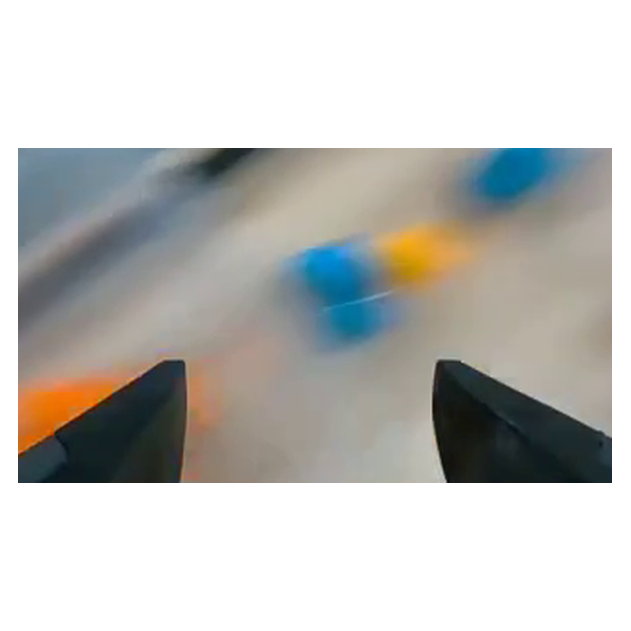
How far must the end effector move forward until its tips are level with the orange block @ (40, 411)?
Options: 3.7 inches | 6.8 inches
6.8 inches
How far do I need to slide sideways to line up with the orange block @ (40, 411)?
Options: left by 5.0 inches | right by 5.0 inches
left by 5.0 inches
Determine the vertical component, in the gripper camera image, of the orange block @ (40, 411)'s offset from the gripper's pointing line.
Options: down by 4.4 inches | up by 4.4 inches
down by 4.4 inches
